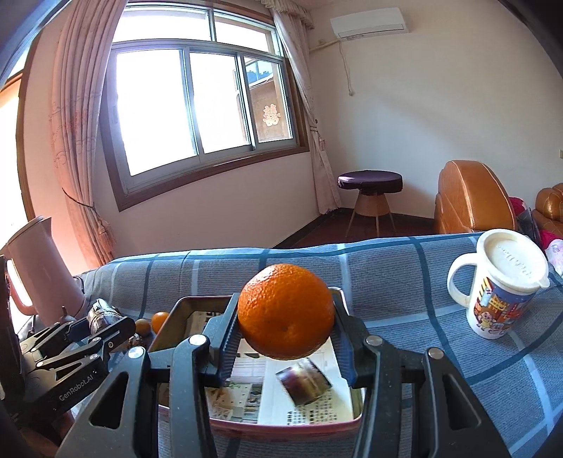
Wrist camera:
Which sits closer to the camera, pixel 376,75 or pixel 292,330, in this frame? Pixel 292,330
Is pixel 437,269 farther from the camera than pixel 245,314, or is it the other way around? Pixel 437,269
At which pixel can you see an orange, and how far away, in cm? 286,310, 8.9 centimeters
